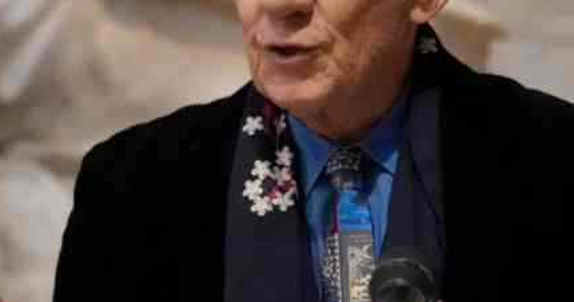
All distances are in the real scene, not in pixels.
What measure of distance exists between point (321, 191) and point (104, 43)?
3.41 m

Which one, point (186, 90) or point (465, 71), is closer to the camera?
point (465, 71)

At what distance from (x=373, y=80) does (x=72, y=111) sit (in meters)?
3.48

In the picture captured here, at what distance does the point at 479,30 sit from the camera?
8.22 m

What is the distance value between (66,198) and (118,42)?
0.33m

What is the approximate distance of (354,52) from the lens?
4.88 meters

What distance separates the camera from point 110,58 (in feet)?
27.5

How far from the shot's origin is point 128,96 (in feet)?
27.4

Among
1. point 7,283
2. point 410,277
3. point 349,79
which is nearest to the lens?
point 410,277

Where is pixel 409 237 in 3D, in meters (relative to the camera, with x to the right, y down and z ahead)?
(0.11, 0.08, 4.90)

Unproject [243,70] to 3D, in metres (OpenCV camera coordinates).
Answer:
(-0.07, -0.13, 8.31)

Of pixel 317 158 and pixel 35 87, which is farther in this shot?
pixel 35 87

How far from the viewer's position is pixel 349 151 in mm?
5008

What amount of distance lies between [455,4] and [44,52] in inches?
27.4

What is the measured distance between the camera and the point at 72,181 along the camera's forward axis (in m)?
8.35

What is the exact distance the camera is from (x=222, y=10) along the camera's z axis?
8485mm

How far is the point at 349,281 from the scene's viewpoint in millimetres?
4910

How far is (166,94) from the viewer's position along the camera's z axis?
27.4 ft

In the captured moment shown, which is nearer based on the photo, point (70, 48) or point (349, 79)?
point (349, 79)

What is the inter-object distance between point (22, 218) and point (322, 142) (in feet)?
9.97

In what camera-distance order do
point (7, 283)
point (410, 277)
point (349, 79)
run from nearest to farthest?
point (410, 277) → point (349, 79) → point (7, 283)

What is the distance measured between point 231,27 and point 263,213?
349 centimetres

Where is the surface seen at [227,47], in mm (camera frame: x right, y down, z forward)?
(-95, -166, 8392)
